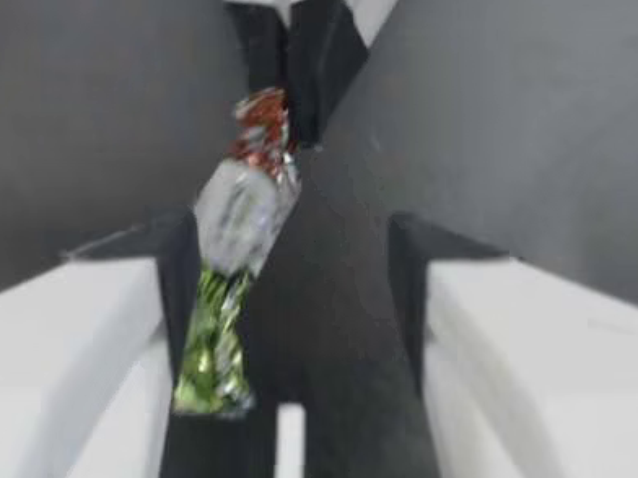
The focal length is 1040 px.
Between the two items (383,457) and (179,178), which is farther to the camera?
(179,178)

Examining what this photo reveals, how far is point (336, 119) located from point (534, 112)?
0.105 metres

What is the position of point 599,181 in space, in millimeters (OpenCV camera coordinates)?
(139, -29, 516)

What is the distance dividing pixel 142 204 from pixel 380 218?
0.111 meters

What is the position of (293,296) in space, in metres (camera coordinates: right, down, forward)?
(-0.011, 0.025, 0.455)

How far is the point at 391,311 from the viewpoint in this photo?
455 mm

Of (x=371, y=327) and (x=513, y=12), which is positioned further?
(x=513, y=12)

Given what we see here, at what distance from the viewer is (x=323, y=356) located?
0.436 metres

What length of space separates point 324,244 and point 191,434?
114mm

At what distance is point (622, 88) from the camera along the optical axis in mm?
561

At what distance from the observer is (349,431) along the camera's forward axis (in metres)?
0.415

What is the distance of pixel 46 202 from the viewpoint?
0.477m

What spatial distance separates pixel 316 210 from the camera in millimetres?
487

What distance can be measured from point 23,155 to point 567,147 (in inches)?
10.61

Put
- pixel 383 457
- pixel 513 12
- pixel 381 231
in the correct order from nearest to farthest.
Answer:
pixel 383 457 < pixel 381 231 < pixel 513 12

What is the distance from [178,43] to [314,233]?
14.6 centimetres

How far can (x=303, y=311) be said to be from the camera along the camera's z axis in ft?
1.479

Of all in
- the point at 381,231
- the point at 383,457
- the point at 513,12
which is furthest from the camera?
the point at 513,12

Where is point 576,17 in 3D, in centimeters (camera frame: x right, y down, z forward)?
(14.7, -12.7, 59.7)

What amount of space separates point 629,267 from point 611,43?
0.529 ft

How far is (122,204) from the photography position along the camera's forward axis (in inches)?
18.88

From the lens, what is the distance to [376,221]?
19.15 inches
